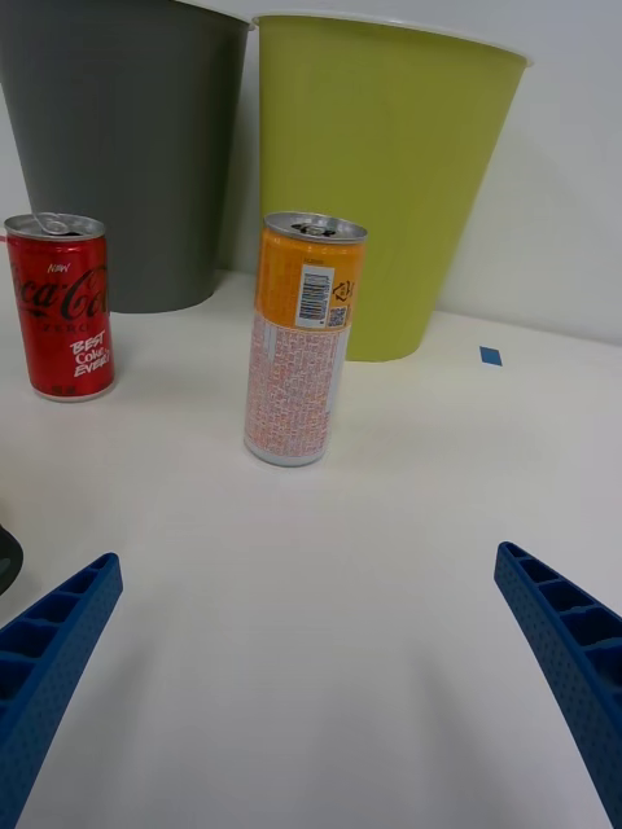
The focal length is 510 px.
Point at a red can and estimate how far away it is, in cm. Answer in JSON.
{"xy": [58, 275], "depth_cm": 27.8}
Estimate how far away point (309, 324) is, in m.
0.25
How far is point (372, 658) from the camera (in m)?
0.20
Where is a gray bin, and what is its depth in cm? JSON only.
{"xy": [141, 122], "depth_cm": 36.5}
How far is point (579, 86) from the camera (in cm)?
45.3
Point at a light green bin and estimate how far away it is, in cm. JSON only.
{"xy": [407, 139], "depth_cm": 33.2}
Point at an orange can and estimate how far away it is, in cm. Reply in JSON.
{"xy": [307, 280], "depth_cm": 23.5}
